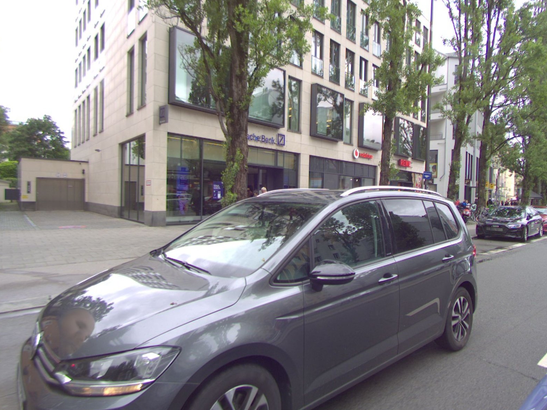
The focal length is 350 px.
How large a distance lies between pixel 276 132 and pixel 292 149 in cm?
157

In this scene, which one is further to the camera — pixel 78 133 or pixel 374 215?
pixel 78 133

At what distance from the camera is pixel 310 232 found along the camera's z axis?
11.9 ft

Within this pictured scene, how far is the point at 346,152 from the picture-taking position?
24.4 meters

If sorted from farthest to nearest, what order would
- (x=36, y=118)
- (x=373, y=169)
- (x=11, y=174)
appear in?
(x=36, y=118) → (x=11, y=174) → (x=373, y=169)

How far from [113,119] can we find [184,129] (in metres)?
6.82

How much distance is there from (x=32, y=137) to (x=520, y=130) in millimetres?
83046

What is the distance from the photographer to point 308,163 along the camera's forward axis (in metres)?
21.5

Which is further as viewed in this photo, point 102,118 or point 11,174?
point 11,174

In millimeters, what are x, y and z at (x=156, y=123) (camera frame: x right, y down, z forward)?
(-4896, -3270, 14499)

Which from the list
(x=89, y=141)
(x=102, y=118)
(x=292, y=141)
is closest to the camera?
(x=292, y=141)

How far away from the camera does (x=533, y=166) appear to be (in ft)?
124

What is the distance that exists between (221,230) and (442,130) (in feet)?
155

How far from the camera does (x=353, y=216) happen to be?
125 inches

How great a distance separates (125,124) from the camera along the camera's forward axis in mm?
17625

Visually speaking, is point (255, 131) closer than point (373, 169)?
Yes

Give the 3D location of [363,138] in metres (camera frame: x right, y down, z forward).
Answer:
(6.64, -4.72, 25.27)

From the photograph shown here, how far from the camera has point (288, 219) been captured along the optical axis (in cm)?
397

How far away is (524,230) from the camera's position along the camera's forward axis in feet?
44.5

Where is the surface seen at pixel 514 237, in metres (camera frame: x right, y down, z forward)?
(10.12, 1.32, 14.29)

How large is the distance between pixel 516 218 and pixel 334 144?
1195 centimetres

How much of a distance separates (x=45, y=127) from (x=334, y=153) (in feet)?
238

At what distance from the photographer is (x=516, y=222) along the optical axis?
45.0 ft
